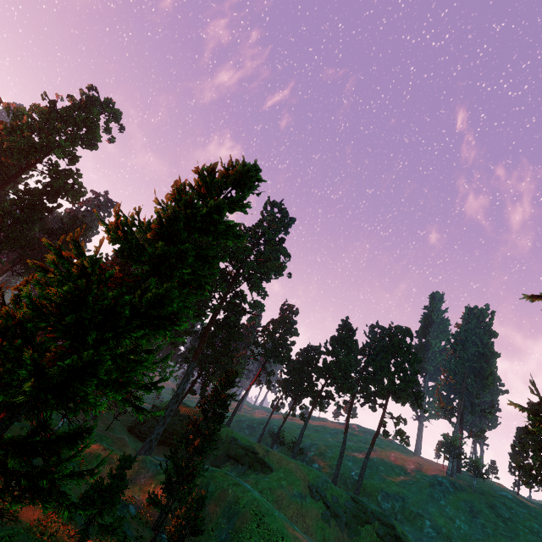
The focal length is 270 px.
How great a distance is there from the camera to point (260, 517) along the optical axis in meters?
29.8

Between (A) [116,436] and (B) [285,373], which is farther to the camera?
(B) [285,373]

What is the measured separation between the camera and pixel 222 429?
2014 inches

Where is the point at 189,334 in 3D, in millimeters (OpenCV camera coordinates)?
(-16906, 13227, 56062)

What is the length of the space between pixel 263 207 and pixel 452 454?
73.0m

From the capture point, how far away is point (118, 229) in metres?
11.7

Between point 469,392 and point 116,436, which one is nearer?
point 116,436

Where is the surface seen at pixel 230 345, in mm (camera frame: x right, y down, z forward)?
(-8006, 14749, 53938)

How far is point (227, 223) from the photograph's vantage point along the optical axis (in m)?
12.6

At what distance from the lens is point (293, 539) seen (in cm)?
2925

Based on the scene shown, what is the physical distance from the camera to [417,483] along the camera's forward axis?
5866cm

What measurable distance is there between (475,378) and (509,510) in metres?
27.9

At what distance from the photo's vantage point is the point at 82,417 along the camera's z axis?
1689 inches

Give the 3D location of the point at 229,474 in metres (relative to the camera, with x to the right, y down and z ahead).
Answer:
(-5.18, 25.67, 34.16)

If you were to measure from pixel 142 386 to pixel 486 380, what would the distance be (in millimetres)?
89234

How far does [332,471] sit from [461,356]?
165 ft

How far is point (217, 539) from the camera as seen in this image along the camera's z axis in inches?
1102

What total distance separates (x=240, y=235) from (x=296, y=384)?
55.4 meters

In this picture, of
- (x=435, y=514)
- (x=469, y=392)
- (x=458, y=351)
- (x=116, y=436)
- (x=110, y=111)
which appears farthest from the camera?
(x=458, y=351)

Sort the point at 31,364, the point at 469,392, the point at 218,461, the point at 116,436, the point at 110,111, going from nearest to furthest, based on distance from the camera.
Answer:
1. the point at 31,364
2. the point at 116,436
3. the point at 218,461
4. the point at 110,111
5. the point at 469,392

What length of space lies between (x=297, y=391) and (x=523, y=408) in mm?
39915

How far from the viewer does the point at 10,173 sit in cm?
5812

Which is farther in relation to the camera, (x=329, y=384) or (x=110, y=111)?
(x=110, y=111)
